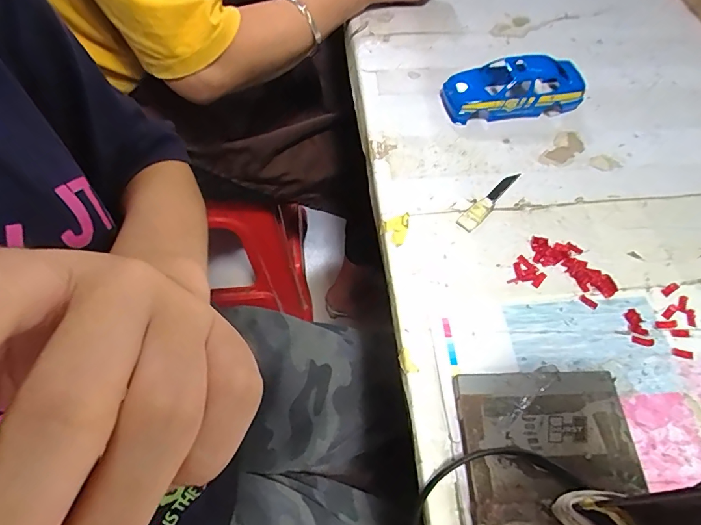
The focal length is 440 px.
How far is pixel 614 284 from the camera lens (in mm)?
317

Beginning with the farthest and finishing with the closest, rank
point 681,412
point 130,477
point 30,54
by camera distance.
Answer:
point 681,412 > point 30,54 > point 130,477

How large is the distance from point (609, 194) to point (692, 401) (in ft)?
0.568

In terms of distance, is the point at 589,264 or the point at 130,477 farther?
the point at 589,264

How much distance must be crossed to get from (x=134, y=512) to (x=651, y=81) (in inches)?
22.06

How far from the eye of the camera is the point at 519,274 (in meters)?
0.329

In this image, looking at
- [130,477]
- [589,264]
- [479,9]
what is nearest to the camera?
[130,477]

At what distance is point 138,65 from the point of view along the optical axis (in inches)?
17.60

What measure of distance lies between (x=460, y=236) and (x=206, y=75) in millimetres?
282

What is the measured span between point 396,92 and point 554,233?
0.212 meters

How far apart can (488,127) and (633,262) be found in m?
0.175

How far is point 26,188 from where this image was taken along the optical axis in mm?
200

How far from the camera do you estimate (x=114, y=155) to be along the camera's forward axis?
27.8cm

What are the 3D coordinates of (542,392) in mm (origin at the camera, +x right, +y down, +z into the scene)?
(119, 80, 270)

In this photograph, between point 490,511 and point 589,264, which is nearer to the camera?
point 490,511

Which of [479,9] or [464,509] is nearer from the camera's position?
[464,509]

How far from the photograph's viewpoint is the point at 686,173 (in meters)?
0.379

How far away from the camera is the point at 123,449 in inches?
3.00

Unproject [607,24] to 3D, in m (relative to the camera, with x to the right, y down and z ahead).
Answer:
(0.274, -0.254, 0.464)

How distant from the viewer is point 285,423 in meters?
0.457

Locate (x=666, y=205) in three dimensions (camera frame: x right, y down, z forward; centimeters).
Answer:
(26.4, -4.8, 36.5)

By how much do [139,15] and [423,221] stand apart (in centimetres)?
28.8

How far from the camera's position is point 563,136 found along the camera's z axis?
0.402 m
